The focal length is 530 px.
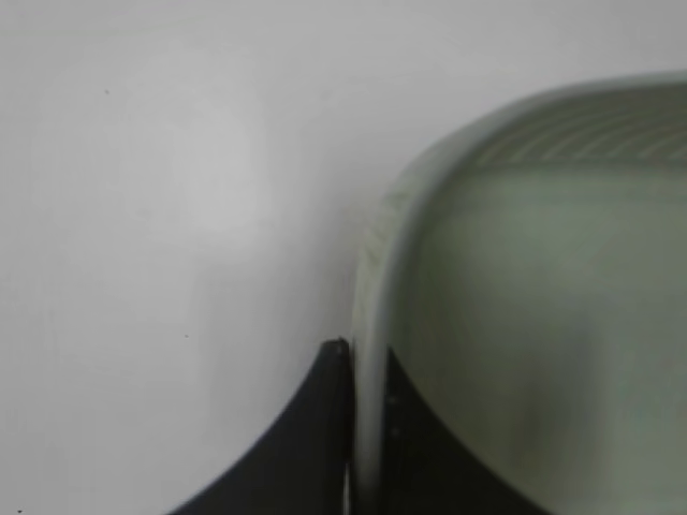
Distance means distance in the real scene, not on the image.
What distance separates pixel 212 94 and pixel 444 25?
0.108m

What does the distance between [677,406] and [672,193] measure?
81 millimetres

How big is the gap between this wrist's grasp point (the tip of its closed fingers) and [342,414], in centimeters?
2.9

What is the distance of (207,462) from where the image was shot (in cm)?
24.7

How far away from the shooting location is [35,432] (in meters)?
0.234

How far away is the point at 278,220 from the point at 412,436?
0.551ft

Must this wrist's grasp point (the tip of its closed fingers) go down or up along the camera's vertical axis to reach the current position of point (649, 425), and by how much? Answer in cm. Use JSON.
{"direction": "down", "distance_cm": 3.9}

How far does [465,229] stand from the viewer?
18.7 centimetres

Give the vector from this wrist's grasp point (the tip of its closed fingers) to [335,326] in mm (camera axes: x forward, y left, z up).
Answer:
(128, 6, -9)

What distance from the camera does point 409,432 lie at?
0.266 feet

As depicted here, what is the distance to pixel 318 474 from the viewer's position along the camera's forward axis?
0.070m

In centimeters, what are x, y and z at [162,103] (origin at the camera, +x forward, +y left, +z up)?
(22.6, 7.7, 5.8)

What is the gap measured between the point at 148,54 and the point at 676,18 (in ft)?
0.802

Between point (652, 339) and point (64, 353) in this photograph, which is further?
point (64, 353)

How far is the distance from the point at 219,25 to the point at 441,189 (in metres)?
0.121

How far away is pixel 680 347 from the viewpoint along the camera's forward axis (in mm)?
203

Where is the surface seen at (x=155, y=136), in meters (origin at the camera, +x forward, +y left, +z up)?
(0.227, 0.081, 0.044)

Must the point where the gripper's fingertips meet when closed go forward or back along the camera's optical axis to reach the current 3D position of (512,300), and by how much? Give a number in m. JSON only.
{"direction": "forward", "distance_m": 0.071}

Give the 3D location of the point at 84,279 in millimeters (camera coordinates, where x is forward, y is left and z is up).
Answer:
(230, 112, -17)

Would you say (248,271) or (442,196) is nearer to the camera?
(442,196)

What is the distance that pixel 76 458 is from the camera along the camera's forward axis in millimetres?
238

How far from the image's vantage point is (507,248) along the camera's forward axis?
7.49 inches

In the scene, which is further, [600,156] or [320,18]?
[320,18]

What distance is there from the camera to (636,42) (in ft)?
0.828

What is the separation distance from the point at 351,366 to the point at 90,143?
0.173 m
